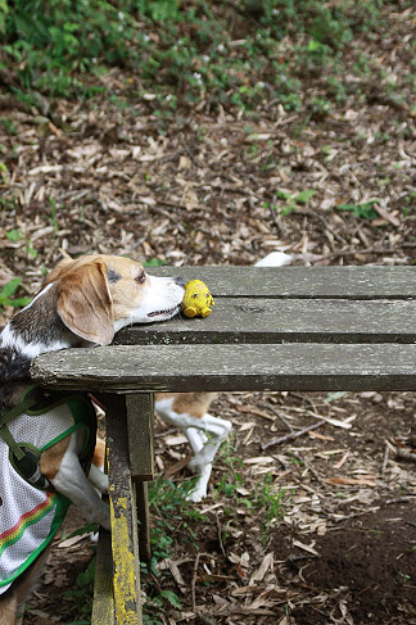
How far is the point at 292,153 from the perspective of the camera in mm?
7400

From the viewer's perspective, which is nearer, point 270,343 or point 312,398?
point 270,343

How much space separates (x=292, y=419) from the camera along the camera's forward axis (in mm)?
4994

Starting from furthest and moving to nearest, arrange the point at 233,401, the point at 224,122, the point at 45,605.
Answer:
the point at 224,122, the point at 233,401, the point at 45,605

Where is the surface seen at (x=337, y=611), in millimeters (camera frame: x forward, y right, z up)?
(3503, 626, -1450)

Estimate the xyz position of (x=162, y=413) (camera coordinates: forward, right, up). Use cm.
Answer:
(418, -26, -58)

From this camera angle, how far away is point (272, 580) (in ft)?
12.2

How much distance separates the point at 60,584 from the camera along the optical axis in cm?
381

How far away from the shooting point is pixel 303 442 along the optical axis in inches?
188

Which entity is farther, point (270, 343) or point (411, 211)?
point (411, 211)

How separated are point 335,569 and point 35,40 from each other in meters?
6.42

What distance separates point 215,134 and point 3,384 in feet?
17.3

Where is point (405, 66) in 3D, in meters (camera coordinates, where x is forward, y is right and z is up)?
(8.86, 2.38, 2.97)

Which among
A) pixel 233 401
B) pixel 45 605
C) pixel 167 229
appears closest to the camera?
pixel 45 605

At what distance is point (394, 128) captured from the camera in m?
7.83

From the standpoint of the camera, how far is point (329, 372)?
7.96 ft

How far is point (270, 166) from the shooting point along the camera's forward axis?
7.23 meters

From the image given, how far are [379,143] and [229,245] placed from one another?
7.80 ft

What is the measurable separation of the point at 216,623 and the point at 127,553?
1091 millimetres

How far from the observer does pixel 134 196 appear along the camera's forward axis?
6706 millimetres

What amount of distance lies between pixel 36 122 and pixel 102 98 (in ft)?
2.68

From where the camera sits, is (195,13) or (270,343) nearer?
(270,343)

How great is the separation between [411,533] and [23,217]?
4205mm
